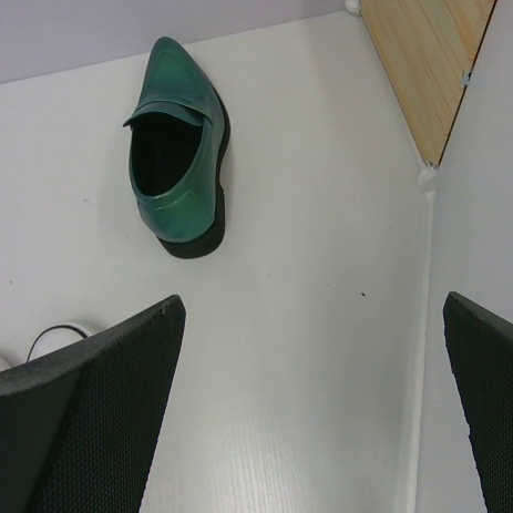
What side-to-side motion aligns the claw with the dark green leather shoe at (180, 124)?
15 centimeters left.

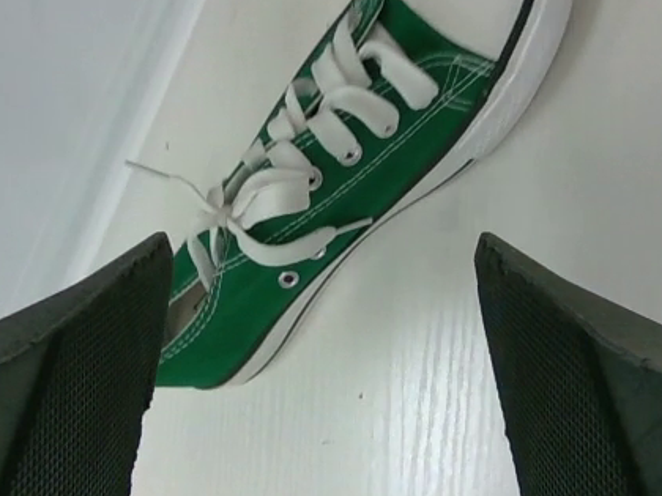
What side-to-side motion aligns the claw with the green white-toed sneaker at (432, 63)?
4 centimeters right.

